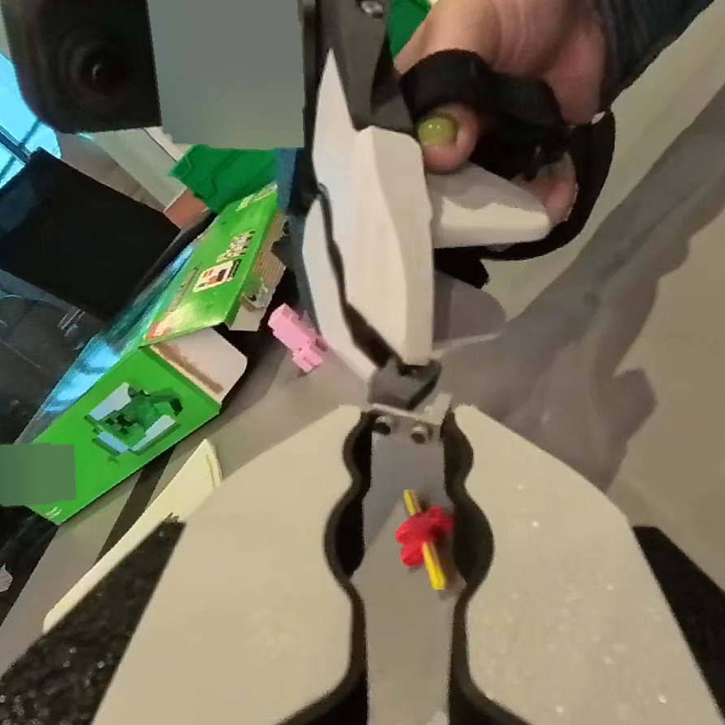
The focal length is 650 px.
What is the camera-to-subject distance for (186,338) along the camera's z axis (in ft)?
1.612

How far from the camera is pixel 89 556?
19.98 inches

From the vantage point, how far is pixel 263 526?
0.093 meters

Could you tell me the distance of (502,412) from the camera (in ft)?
0.839

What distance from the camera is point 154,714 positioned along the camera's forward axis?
6.5 centimetres

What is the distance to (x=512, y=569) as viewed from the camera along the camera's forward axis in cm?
8.3

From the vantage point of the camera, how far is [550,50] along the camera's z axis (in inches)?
8.92
